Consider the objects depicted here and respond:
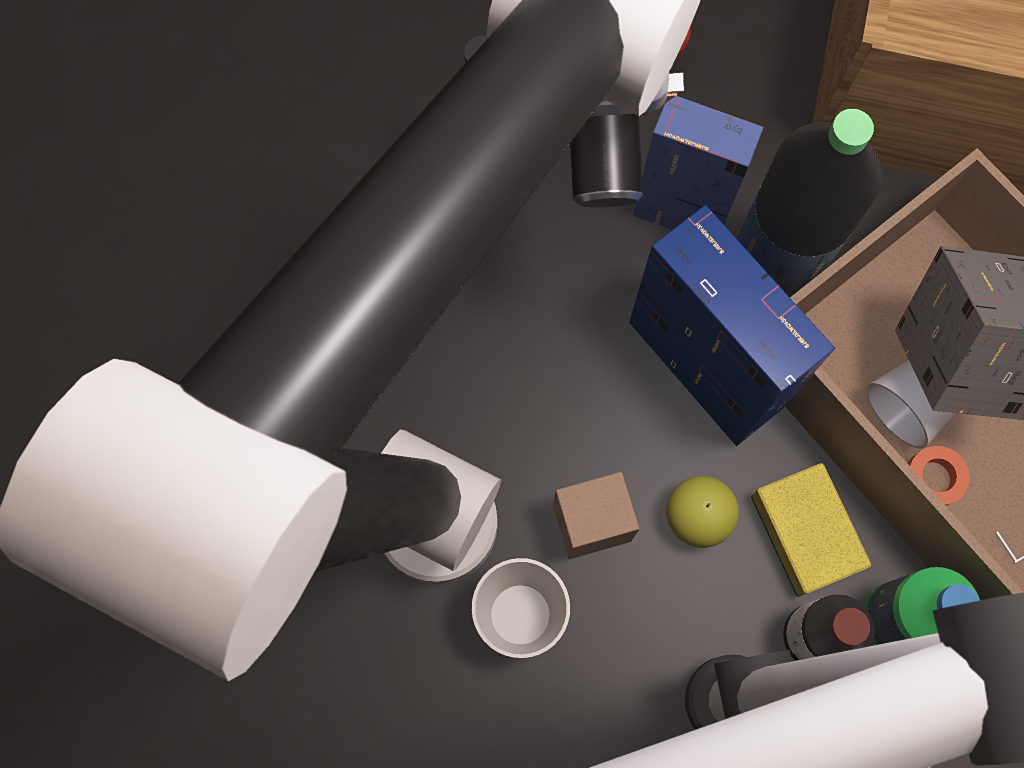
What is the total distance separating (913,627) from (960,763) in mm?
178

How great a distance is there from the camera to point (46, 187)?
4.124ft

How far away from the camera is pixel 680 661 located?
1.14 m

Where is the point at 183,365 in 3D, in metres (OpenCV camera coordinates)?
(-0.319, -0.018, 1.209)

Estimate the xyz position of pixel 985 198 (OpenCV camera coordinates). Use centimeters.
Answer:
(44.2, -17.3, 116.3)

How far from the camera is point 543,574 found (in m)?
1.09

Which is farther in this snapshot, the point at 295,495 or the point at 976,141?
the point at 976,141

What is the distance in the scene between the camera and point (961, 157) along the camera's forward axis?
3.982ft

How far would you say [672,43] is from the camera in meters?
0.67

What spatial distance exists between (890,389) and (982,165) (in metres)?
0.22

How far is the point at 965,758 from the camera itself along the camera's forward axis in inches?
43.88

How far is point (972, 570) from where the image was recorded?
107.3cm

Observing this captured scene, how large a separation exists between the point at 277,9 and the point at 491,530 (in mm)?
601

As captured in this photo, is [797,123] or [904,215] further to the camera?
[797,123]

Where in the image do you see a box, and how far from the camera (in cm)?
[725, 326], 100.3 cm

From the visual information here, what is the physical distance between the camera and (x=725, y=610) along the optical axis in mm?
1148

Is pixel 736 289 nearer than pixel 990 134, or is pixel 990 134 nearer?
pixel 736 289

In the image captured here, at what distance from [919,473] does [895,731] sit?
0.67 metres
